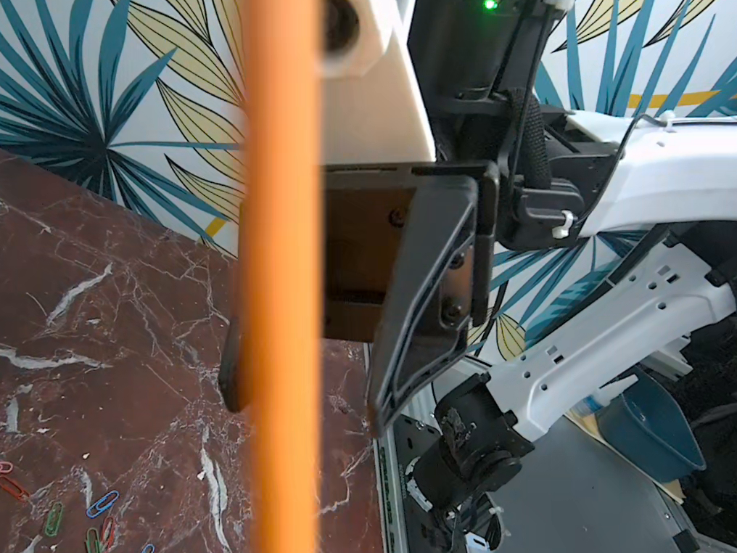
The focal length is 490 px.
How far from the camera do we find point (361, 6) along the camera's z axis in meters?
0.141

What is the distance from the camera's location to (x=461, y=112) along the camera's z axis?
0.823ft

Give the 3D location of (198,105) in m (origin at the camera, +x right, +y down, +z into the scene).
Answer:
(-0.227, -0.207, 0.637)

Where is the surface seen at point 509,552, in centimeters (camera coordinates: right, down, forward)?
(15.8, 30.0, 56.5)

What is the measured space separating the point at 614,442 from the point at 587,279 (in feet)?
0.915

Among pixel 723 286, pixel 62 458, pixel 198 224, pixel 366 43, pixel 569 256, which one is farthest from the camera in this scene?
pixel 569 256

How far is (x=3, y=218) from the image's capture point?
51.0 centimetres

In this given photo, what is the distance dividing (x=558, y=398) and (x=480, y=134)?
0.926 ft

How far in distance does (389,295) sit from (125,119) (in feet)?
2.025

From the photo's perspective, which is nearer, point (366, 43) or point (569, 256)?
point (366, 43)

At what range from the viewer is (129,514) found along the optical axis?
35.3 cm

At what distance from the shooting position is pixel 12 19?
57.1cm

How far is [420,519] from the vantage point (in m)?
0.515

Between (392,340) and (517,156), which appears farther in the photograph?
(517,156)

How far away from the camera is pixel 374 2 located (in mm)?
141

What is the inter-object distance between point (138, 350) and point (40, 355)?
0.096m

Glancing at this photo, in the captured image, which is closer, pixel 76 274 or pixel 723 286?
pixel 723 286

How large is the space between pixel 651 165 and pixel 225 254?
0.574 m

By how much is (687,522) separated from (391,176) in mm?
919

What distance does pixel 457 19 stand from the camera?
22.9cm

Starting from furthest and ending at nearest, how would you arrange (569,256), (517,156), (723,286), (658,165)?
(569,256) > (723,286) > (658,165) > (517,156)

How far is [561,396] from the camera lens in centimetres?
46.5

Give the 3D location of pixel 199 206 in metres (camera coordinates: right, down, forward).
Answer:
(-0.253, -0.095, 0.704)
